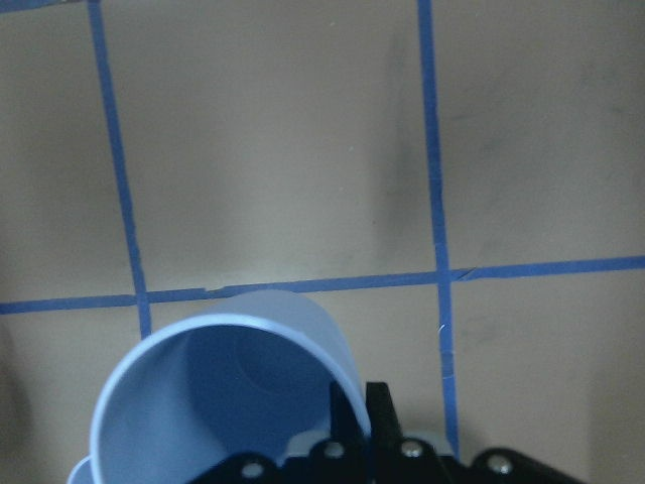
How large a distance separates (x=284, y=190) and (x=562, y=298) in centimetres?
22.8

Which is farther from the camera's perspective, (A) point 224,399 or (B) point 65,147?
(B) point 65,147

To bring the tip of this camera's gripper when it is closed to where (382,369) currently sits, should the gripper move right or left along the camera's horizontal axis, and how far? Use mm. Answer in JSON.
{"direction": "right", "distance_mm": 35}

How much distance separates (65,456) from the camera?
0.418 m

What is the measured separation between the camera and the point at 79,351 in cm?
39.8

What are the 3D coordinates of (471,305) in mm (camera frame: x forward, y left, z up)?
(364, -114, -49)

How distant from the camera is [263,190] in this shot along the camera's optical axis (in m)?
0.361

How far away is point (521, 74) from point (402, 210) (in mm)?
126

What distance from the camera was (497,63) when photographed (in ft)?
1.085

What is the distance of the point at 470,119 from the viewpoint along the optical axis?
0.339 m

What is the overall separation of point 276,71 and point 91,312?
248mm

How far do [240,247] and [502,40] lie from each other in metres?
0.244

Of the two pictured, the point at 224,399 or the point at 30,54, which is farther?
the point at 30,54

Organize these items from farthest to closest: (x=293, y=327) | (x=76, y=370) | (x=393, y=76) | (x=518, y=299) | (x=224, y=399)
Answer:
(x=76, y=370) > (x=518, y=299) > (x=393, y=76) > (x=224, y=399) > (x=293, y=327)

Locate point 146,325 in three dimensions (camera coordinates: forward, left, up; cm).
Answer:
(38.9, 14.8, -6.9)

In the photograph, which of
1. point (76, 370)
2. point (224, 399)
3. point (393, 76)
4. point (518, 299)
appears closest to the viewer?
point (224, 399)

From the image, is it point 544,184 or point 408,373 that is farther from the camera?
point 408,373

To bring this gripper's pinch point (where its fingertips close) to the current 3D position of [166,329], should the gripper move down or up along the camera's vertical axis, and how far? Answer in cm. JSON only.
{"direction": "up", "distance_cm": 2.9}

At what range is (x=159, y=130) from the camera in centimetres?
35.9

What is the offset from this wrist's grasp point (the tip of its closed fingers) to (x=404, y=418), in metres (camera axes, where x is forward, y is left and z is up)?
(0.225, -0.054, -0.088)

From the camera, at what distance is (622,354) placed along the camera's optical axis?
1.185 ft

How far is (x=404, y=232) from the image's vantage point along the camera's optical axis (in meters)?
0.358

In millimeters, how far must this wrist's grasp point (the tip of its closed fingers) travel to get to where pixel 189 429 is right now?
79

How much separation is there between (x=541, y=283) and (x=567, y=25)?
185 mm

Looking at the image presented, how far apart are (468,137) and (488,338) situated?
0.156 meters

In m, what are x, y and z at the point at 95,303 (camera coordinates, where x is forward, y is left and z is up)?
(0.389, 0.190, -0.051)

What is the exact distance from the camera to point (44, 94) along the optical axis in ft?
1.183
